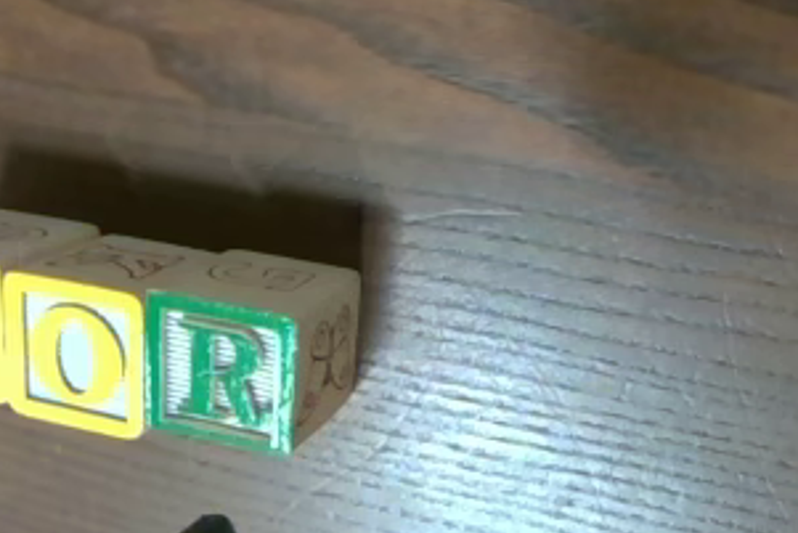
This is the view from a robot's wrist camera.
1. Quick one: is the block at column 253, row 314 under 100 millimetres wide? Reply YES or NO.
YES
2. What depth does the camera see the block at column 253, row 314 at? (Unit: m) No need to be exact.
0.15 metres
